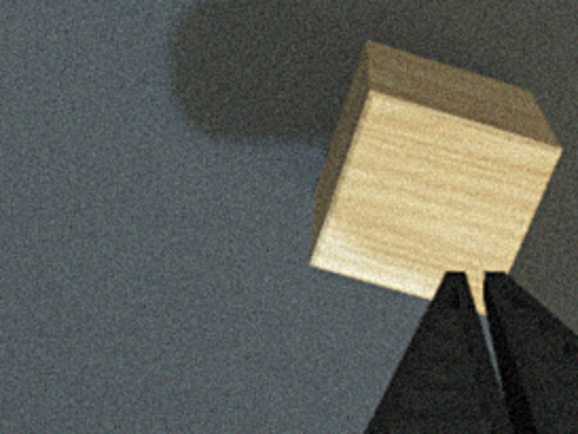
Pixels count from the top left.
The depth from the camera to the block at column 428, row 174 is 21.8 cm.
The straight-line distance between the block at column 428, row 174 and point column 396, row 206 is 1.0 cm.
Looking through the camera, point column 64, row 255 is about 28.1 cm away.
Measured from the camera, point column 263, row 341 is 28.9 cm away.
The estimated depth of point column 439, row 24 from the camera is 24.8 cm.
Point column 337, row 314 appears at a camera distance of 28.4 cm.
